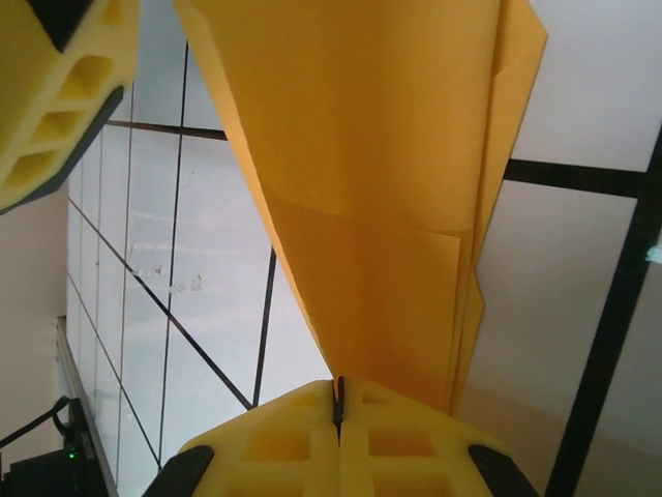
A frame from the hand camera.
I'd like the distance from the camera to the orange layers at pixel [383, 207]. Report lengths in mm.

Approx. 88mm

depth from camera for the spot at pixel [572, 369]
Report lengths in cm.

Approx. 6.9cm

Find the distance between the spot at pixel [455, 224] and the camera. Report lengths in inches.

Approx. 3.2in

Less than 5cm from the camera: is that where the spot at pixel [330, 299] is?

No

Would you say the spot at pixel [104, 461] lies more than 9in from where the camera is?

Yes

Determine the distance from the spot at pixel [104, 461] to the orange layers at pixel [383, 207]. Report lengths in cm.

Approx. 43.5cm

